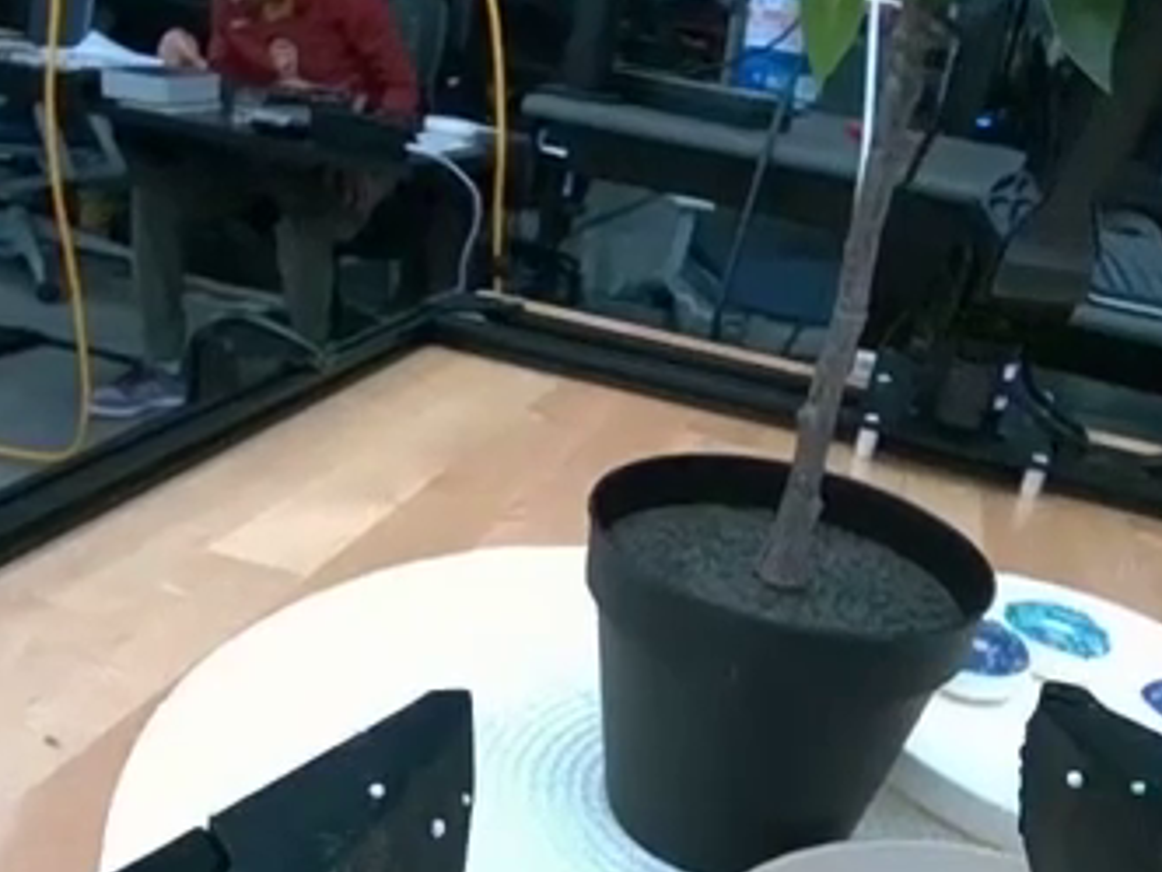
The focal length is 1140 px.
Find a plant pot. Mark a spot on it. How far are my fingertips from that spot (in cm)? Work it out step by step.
Where the fingertips would meet: pixel (755, 747), depth ≈ 11.0 cm
Plant pot: pixel (761, 705), depth ≈ 30.0 cm
Forward = object depth - fingertip depth = 30.0 - 11.0 = 19.0 cm
Right of the fingertips ≈ 1.9 cm
Down from the fingertips ≈ 2.2 cm
Total distance = sqrt(forward^2 + right^2 + down^2) = sqrt(19.0^2 + 1.9^2 + 2.2^2) = 19.2 cm
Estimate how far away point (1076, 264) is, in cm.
65.9
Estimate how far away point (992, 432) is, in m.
0.745
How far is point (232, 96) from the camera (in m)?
2.056
